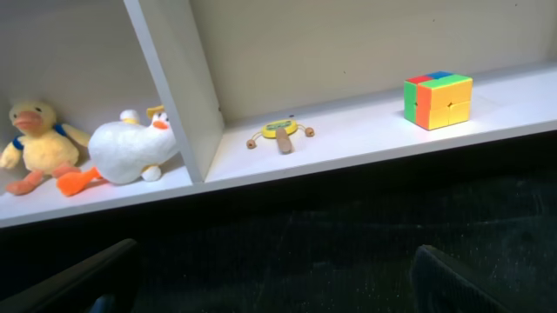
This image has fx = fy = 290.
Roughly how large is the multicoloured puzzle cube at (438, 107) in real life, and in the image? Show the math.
Real span ≈ 6.6 cm
Opposite edges: (438, 72), (438, 127)
Apparent span = 127 − 72 = 55 px
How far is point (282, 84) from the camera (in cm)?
46.6
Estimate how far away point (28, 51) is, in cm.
41.9
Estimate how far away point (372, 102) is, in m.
0.439
